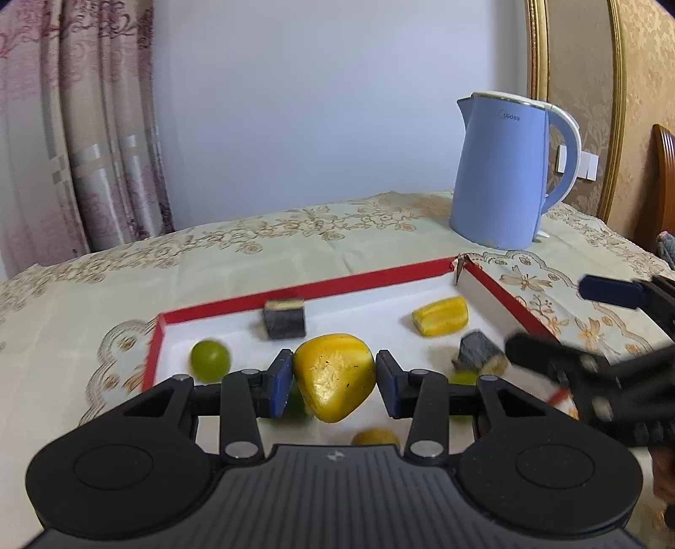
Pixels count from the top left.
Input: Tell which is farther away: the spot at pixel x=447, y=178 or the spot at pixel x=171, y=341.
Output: the spot at pixel x=447, y=178
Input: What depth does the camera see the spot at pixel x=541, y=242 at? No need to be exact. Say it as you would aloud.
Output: forty-five centimetres
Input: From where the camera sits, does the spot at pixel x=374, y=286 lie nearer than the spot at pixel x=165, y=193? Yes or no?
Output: yes
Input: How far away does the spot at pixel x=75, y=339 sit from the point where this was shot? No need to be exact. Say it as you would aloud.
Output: twenty-six centimetres
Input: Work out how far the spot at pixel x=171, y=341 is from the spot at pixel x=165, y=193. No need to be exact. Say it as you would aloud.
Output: one hundred one centimetres
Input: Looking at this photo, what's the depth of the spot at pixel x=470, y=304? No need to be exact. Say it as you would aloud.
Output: thirty-one centimetres
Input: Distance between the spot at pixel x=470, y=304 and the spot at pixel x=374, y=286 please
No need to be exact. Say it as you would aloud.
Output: ten centimetres
